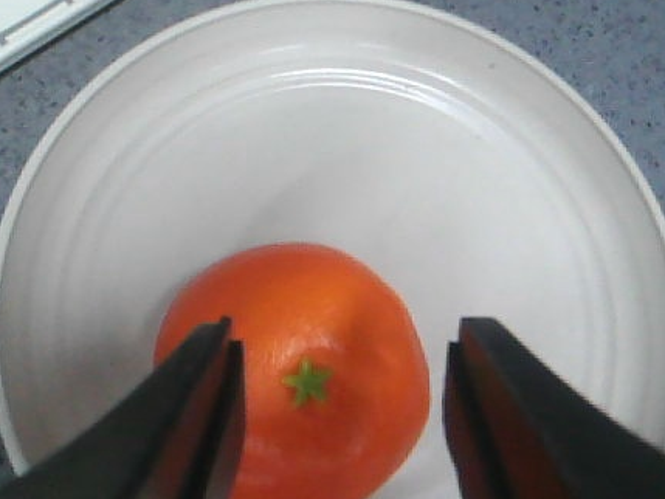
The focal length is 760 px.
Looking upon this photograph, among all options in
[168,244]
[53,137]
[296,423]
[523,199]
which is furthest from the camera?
[523,199]

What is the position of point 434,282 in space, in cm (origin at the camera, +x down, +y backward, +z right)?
(1.1, -24.5, 3.3)

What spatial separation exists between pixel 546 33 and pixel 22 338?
8.21 inches

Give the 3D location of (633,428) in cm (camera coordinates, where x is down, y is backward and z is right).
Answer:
(5.2, -22.7, 8.8)

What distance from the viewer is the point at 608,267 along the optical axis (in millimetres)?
246

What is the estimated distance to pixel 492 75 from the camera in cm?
25.1

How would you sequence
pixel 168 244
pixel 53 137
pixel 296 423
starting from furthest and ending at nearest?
pixel 168 244 → pixel 53 137 → pixel 296 423

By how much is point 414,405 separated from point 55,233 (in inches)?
4.35

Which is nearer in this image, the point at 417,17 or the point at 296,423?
the point at 296,423

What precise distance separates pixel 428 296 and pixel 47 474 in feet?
0.581

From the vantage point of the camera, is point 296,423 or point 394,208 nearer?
point 296,423

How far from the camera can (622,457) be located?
7.7 cm

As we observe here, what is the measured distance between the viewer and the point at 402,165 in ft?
0.832

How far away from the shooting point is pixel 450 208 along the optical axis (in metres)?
0.252

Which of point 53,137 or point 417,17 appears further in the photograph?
point 417,17

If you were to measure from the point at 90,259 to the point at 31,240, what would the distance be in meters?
0.020

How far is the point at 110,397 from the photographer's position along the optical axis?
219mm

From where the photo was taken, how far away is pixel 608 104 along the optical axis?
0.278 m

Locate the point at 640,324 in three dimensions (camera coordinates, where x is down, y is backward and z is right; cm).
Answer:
(2.3, -23.7, 9.5)

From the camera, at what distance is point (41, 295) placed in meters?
0.211

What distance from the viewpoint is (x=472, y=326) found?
112mm

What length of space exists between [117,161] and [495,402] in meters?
0.162
